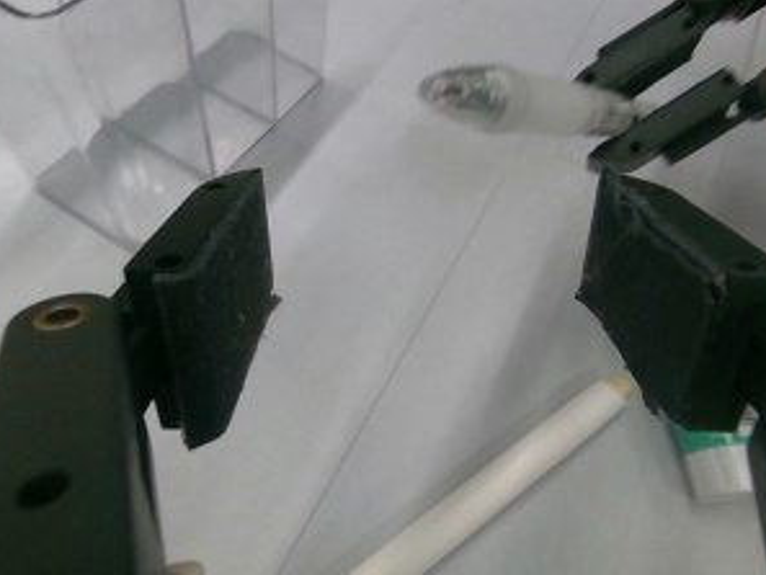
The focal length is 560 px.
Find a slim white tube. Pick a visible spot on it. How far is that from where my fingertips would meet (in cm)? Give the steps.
Where the fingertips would meet: pixel (416, 241), depth ≈ 10.8 cm
Slim white tube: pixel (457, 516), depth ≈ 16.9 cm
Forward = object depth − fingertip depth = 16.9 − 10.8 = 6.1 cm
Right of the fingertips ≈ 1.5 cm
Down from the fingertips ≈ 8.1 cm
Total distance = √(forward² + right² + down²) = √(6.1² + 1.5² + 8.1²) = 10.3 cm
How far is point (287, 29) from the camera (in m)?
0.219
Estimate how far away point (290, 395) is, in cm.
19.0
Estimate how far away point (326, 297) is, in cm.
21.1
